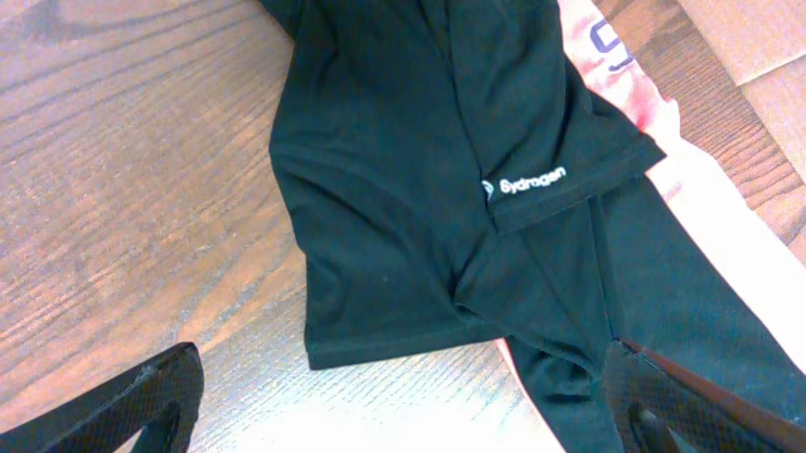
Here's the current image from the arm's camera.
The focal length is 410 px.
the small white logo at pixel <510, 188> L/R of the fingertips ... right
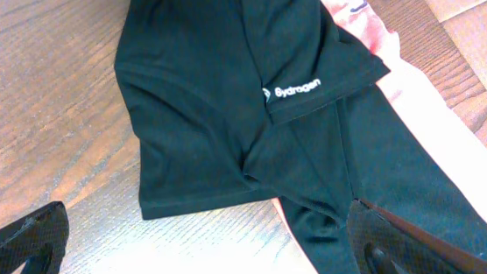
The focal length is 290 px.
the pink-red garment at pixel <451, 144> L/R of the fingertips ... right
